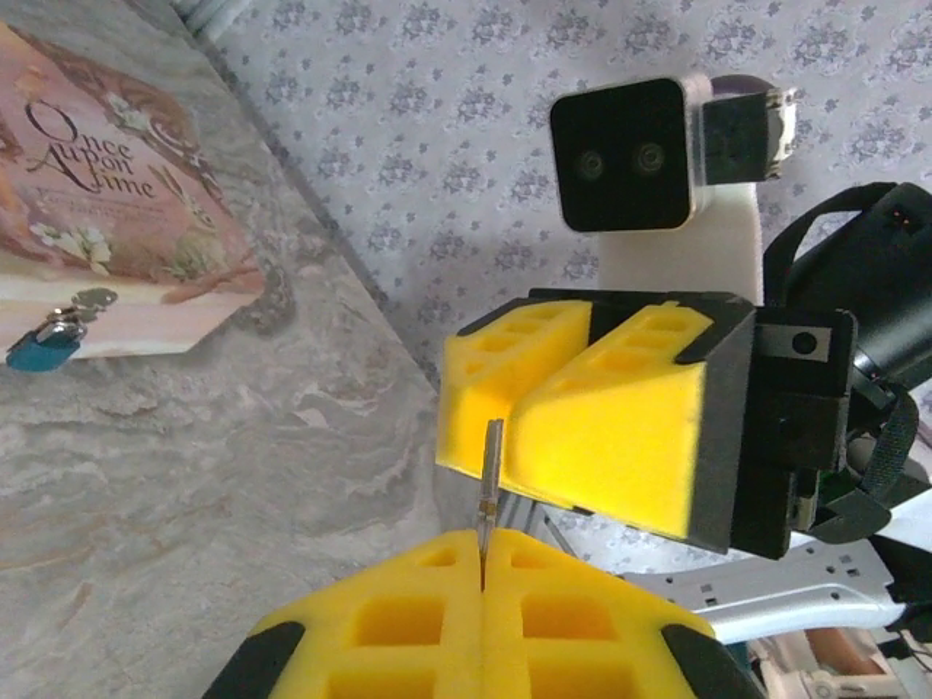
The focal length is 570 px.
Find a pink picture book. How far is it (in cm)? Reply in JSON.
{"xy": [111, 197], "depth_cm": 32.3}
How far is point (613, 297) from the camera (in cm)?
17.1
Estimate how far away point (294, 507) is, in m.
0.431
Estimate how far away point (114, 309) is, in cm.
31.0
